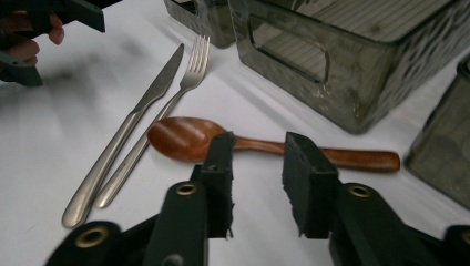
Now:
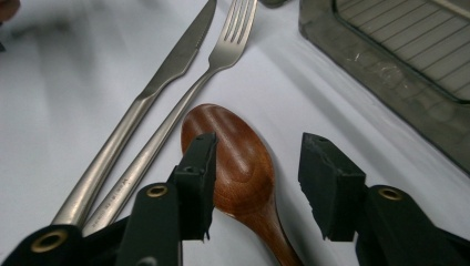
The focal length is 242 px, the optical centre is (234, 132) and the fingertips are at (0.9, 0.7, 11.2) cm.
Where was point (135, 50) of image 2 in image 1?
[126, 85]
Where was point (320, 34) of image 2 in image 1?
[252, 60]
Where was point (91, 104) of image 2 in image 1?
[95, 123]
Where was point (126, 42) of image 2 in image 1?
[119, 80]
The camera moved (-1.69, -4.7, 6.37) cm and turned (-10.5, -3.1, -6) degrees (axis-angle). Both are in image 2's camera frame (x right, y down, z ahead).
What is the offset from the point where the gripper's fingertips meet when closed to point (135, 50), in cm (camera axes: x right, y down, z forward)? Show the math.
In image 1: (126, 85)
Lens distortion: small
Without the rotation = (126, 85) rotated by (10.5, 3.1, 6) degrees = (144, 27)
Disparity in y = 27 - 50 = -23 px
Pixels from centre = 27 - 132 = -105 px
Depth = (focal length × move down - pixels from centre × move ahead) / disparity = (242 × (-4.7) - (-105) × 6.37) / (-23) = (-1137.4 - (-668.85)) / (-23) = -468.55 / (-23) = 20.4 cm
Right of the camera ≈ -8.4 cm
Down from the camera ≈ -7.1 cm
Offset = (right, down, depth) - fingertips = (-8.4, -7.1, 20.4) - (0.9, 0.7, 11.2) = (-9.3, -7.8, 9.2) cm
Is that point where the fingertips would close? no
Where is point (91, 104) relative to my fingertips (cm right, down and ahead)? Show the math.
In image 1: (95, 123)
Lens distortion: small
Without the rotation = (95, 123) rotated by (10.5, 3.1, 6) degrees = (112, 65)
Disparity in y = 65 - 104 = -39 px
Pixels from centre = 65 - 132 = -67 px
Depth = (focal length × move down - pixels from centre × move ahead) / disparity = (242 × (-4.7) - (-67) × 6.37) / (-39) = (-1137.4 - (-426.79)) / (-39) = -710.61 / (-39) = 18.2 cm
Right of the camera = (x - centre x) × depth / focal length = (91 - 234) × 18.2 / 242 = -10.8 cm
Down from the camera = (y - centre y) × depth / focal length = (104 - 132) × 18.2 / 242 = -2.1 cm
Offset = (right, down, depth) - fingertips = (-10.8, -2.1, 18.2) - (0.9, 0.7, 11.2) = (-11.7, -2.8, 7.0) cm
Is that point where the fingertips would close? no
